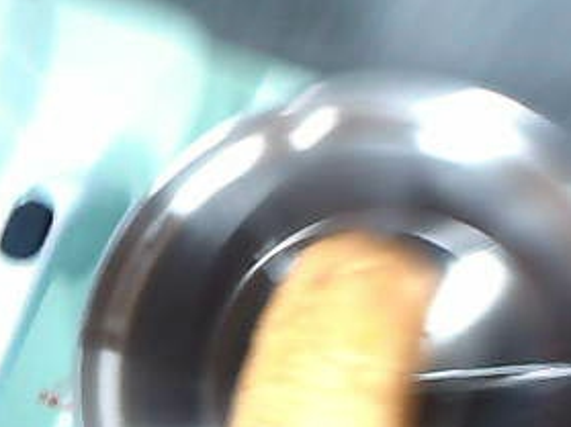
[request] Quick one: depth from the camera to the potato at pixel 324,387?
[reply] The range from the camera to the potato at pixel 324,387 is 0.251 m.
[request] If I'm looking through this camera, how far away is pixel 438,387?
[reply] The range from the camera to pixel 438,387 is 0.272 m.
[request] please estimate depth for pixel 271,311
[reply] The camera sees pixel 271,311 at a depth of 0.268 m.
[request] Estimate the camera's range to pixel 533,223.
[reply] The camera sees pixel 533,223 at a depth of 0.239 m.
